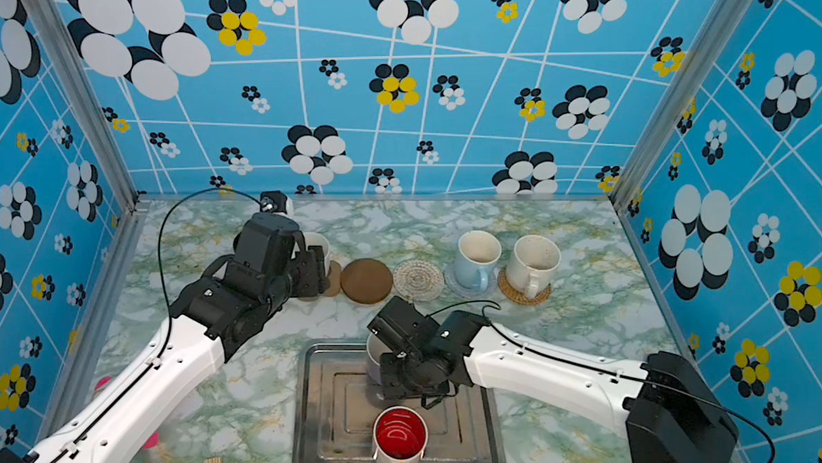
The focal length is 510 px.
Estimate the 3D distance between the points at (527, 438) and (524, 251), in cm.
35.0
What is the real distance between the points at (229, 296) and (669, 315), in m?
0.971
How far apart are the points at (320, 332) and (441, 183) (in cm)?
50.0
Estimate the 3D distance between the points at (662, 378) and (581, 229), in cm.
72.8
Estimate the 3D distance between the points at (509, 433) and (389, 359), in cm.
28.3
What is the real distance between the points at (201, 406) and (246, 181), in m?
0.546
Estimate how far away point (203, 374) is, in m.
0.517
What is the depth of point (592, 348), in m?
0.984
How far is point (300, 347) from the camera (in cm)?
98.0
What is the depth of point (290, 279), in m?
0.668
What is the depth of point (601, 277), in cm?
108.0
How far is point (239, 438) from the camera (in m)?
0.877
